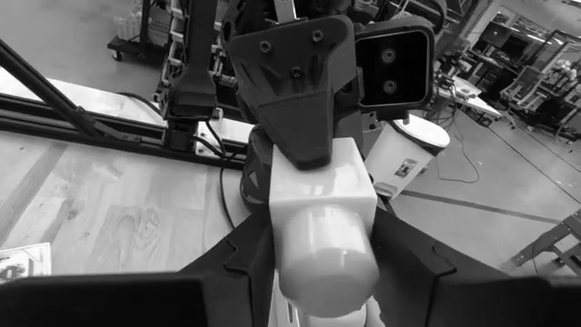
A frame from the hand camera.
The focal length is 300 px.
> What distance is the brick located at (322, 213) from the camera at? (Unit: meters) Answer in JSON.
{"answer_m": 0.09}
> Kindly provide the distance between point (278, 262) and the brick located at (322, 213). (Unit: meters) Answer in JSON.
{"answer_m": 0.02}
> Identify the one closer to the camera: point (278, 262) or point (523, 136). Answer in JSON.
{"answer": "point (278, 262)"}
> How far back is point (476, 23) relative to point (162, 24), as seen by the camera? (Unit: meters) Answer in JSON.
{"answer_m": 2.36}
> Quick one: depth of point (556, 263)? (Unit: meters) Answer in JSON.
{"answer_m": 2.45}
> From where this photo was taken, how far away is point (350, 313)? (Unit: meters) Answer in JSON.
{"answer_m": 0.09}
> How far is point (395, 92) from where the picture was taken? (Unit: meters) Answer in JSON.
{"answer_m": 0.19}
